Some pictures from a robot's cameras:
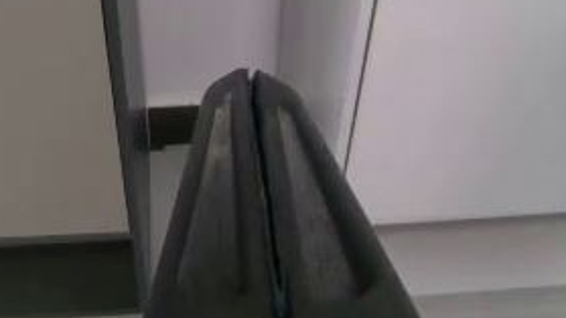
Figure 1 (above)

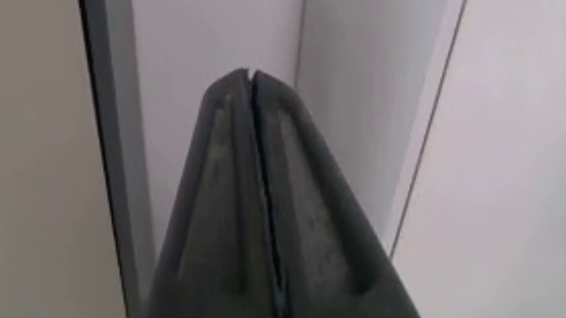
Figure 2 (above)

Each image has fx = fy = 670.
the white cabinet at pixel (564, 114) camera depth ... 42.2 cm
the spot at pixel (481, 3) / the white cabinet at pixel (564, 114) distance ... 10.3 cm
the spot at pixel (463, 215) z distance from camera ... 47.8 cm
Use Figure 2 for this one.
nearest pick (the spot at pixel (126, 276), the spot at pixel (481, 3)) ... The spot at pixel (481, 3)
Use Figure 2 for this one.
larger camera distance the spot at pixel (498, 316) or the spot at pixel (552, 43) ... The spot at pixel (498, 316)
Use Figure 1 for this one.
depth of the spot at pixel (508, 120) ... 57.7 cm
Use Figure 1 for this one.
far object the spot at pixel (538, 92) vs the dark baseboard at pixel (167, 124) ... The dark baseboard at pixel (167, 124)
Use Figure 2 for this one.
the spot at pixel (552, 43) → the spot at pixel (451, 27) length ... 5.9 cm
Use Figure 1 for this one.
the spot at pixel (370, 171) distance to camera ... 60.1 cm
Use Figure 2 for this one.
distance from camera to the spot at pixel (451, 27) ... 37.4 cm
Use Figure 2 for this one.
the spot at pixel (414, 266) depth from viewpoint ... 51.5 cm
